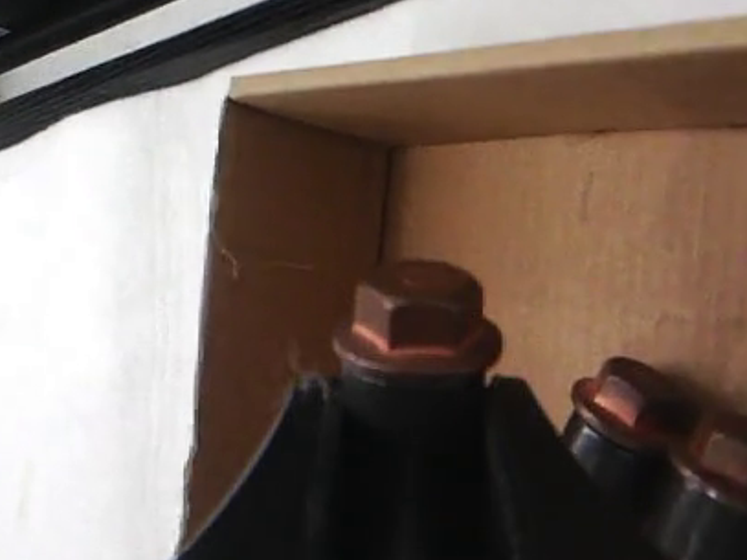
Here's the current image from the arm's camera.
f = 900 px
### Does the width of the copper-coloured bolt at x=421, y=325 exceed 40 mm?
Nope.

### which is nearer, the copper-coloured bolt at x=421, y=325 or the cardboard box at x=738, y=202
It looks like the copper-coloured bolt is nearer.

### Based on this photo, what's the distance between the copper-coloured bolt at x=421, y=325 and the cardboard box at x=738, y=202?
~3.0 in

